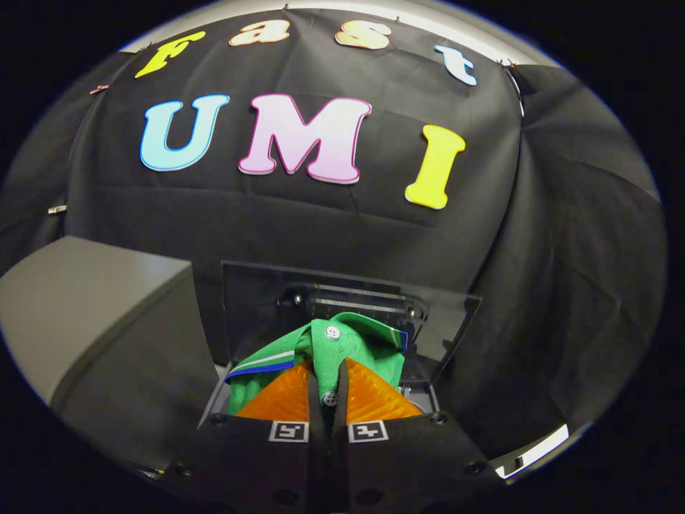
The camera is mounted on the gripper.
From the camera, how far is the point at (406, 204), in inches? Number only. 26.0
Which has the lower depth value, the point at (148, 260) or the point at (508, 336)? point at (148, 260)
Depth of the point at (275, 149) from the viewer, in inches? Number only. 22.6
What's the camera depth reading for the point at (197, 232), in inches? Number only. 24.6
